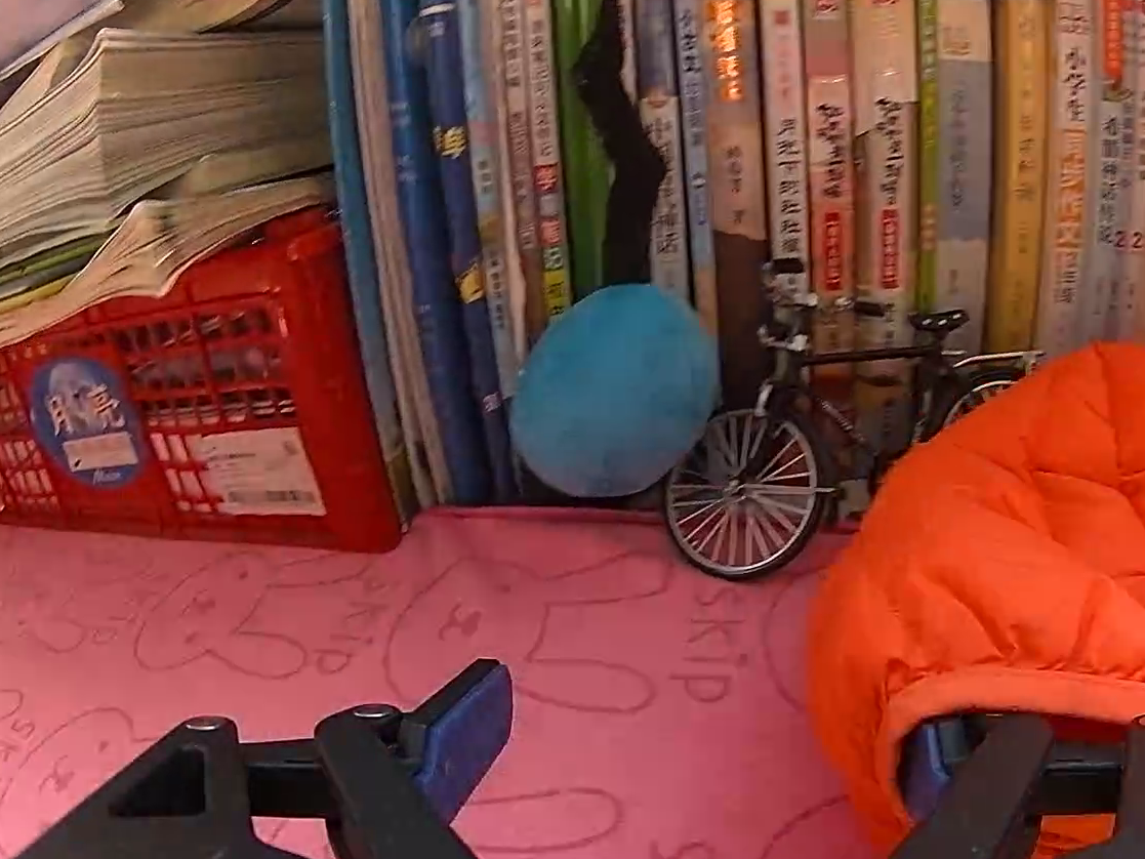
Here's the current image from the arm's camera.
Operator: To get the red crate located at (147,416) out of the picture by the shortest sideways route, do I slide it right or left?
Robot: Left.
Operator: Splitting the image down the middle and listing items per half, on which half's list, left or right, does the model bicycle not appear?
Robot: Left.
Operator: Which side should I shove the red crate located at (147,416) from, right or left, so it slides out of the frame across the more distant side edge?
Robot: Left.
